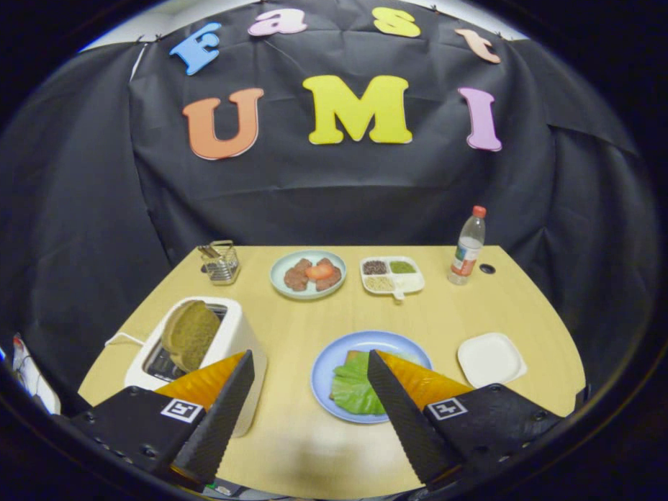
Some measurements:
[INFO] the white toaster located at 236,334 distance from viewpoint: 25.5 cm
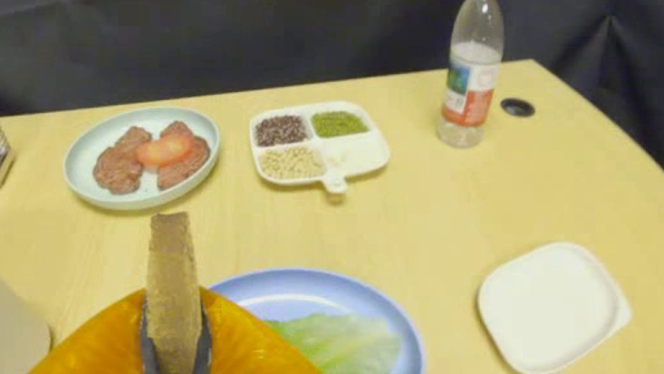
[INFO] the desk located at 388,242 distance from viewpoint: 40.8 cm
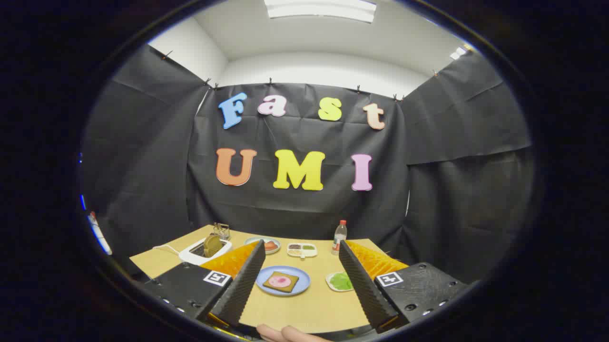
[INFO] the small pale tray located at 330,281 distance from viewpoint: 44.5 cm
